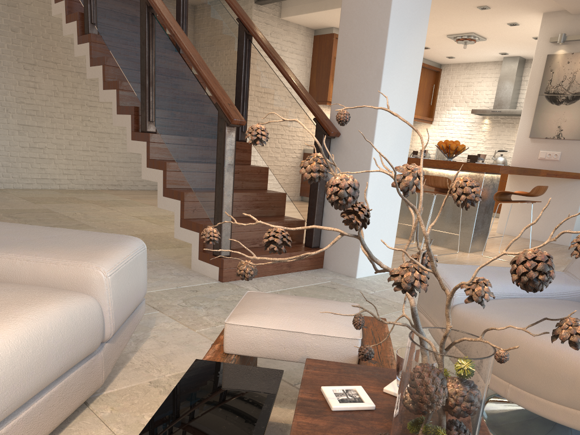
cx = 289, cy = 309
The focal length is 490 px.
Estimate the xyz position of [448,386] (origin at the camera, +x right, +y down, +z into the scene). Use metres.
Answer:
(0.20, 0.10, 0.64)

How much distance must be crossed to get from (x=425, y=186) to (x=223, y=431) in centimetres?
507

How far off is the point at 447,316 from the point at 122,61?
418 centimetres

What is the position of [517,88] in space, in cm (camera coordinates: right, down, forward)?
(418, -405, 906)

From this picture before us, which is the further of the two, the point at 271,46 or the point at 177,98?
the point at 271,46

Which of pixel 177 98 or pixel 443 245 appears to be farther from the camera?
pixel 443 245

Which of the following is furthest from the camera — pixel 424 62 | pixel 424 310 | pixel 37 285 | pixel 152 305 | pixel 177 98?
pixel 424 62

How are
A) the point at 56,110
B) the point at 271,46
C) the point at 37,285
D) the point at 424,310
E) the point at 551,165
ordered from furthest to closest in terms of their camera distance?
the point at 56,110, the point at 551,165, the point at 271,46, the point at 424,310, the point at 37,285

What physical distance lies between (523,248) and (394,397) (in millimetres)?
5519

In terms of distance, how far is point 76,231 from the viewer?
1.91 metres

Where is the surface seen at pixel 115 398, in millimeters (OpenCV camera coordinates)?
(-623, 317, 1761)

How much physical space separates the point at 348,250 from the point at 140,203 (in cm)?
410

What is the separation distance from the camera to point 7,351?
3.82 feet

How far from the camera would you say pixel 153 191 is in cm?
858

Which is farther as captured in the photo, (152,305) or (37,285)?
(152,305)

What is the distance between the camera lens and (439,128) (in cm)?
1042

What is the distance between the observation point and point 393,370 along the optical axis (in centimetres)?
125

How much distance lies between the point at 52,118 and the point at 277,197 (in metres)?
5.03

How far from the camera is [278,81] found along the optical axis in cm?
398

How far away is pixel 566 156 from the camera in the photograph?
6339 millimetres

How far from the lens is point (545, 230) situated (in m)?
6.66

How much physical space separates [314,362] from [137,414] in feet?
2.44

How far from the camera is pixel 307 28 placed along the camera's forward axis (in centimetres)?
811
